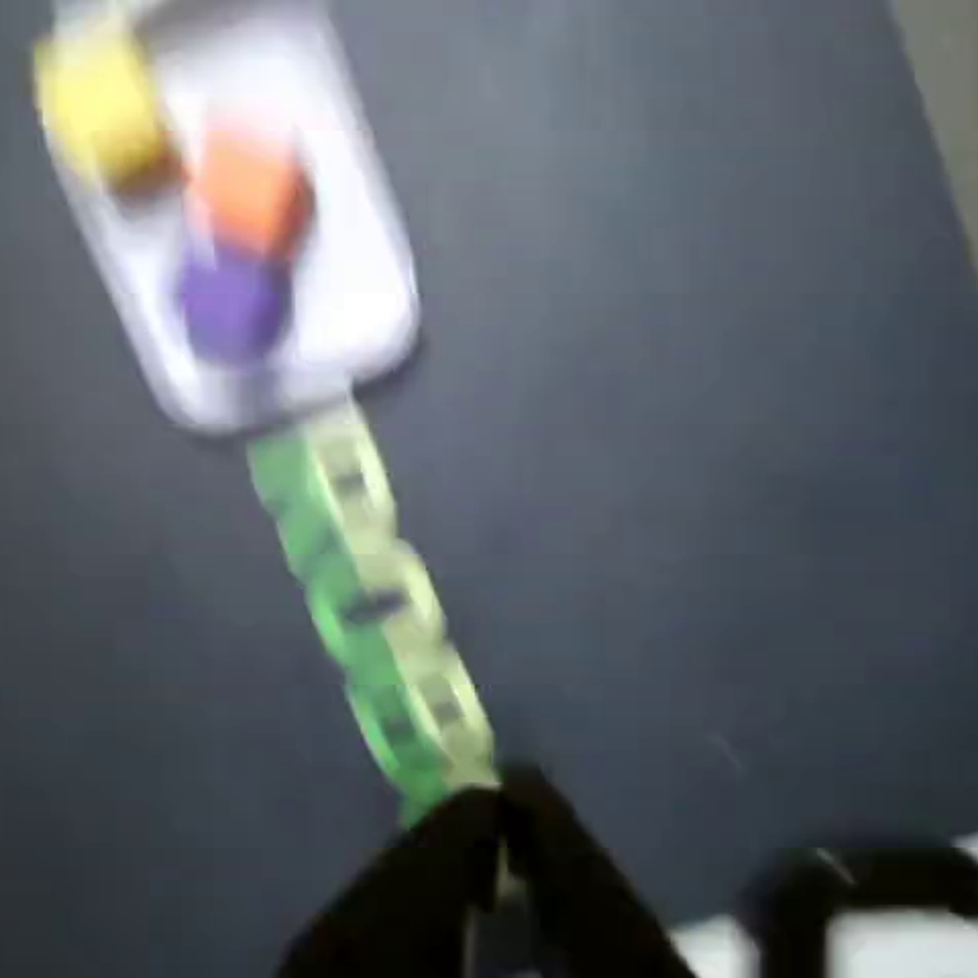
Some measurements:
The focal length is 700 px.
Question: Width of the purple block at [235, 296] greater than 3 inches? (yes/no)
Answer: no

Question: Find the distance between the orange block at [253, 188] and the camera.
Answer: From the viewpoint of this photo, the orange block at [253, 188] is 8.0 inches away.

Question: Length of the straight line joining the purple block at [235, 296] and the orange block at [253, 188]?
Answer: The direct distance between the purple block at [235, 296] and the orange block at [253, 188] works out to 1.2 inches.

